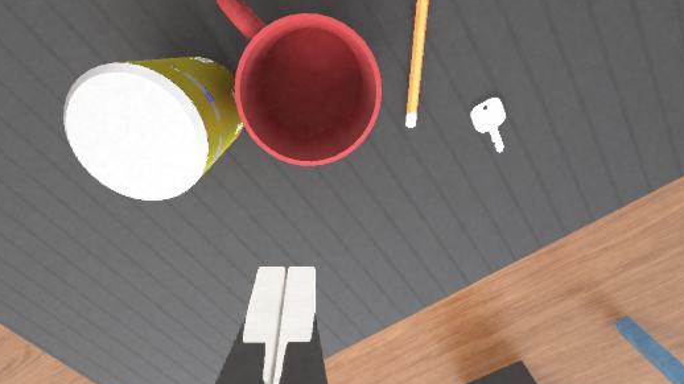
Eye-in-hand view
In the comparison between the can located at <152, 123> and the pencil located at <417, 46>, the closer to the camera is the can.
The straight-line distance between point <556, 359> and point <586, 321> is 237 millimeters.
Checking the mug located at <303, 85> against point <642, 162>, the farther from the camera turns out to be point <642, 162>.
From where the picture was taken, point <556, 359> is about 1483 millimeters away.
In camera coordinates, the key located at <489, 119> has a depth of 277 millimeters.
